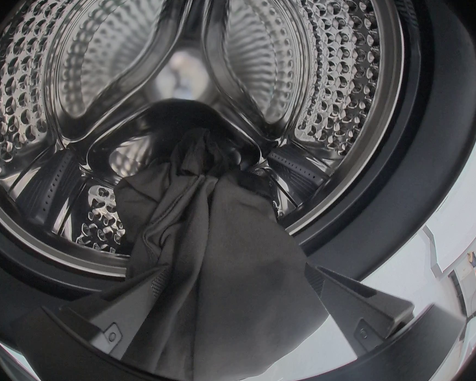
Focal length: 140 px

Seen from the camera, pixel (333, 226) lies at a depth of 115 millimeters.
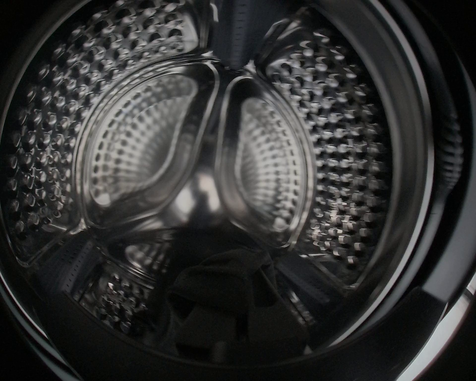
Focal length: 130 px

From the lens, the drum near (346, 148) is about 163 millimeters away.
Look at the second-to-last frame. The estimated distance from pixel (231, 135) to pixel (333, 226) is 231 millimeters.
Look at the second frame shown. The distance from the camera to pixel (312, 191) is 262 millimeters.
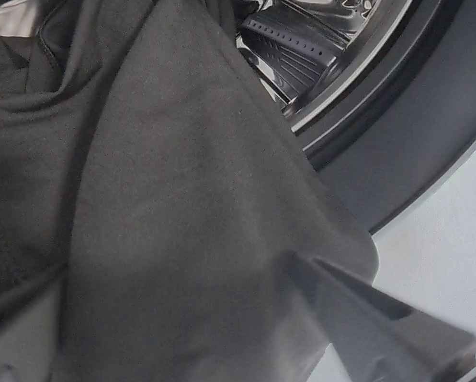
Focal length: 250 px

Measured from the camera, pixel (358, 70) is 127 millimeters away.
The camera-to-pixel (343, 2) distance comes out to 207 millimeters.
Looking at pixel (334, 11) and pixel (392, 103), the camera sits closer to pixel (392, 103).
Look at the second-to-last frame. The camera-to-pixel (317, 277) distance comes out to 182 millimeters.
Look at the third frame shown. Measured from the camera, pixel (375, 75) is 121 millimeters away.
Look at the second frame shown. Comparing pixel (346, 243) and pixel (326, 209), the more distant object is pixel (326, 209).
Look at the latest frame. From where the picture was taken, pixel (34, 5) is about 138 millimeters away.
